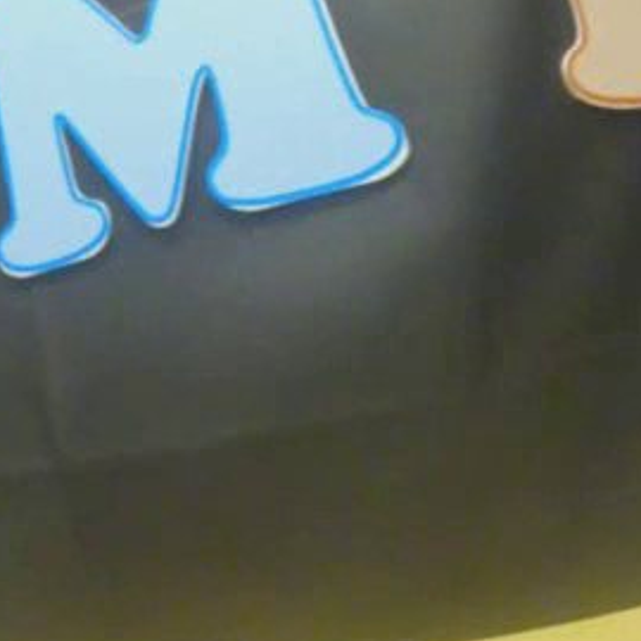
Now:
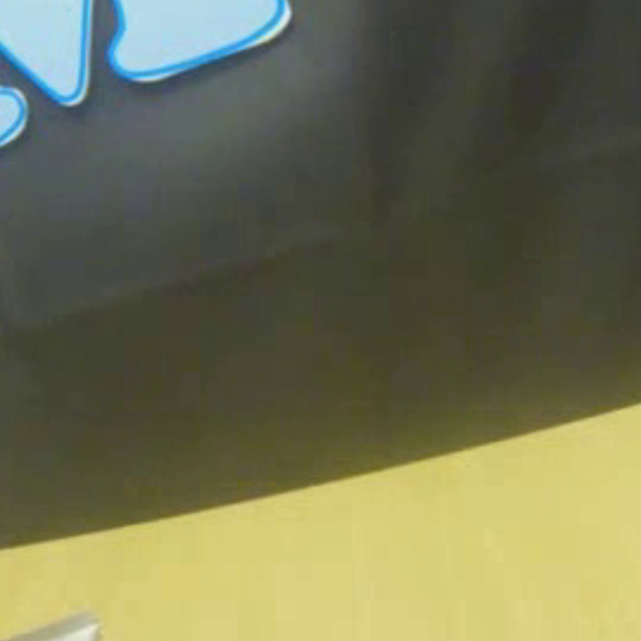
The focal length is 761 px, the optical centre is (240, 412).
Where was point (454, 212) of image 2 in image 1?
[552, 378]
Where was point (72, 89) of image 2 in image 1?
[162, 209]
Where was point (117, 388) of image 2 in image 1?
[171, 533]
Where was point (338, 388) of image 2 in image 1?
[408, 555]
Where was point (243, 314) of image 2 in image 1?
[317, 470]
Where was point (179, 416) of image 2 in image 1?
[233, 570]
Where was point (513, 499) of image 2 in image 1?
out of view
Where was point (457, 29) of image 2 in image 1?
[572, 180]
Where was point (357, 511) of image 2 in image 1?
out of view
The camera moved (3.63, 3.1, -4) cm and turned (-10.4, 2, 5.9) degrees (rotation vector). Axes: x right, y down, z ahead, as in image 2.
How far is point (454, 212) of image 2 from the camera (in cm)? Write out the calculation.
Same point in image 1: (552, 378)
Lens distortion: too large to triangulate
Depth by eye ≈ 56.2 cm
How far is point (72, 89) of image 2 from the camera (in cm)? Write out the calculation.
Same point in image 1: (162, 209)
Lens distortion: too large to triangulate
Depth by eye ≈ 55.7 cm
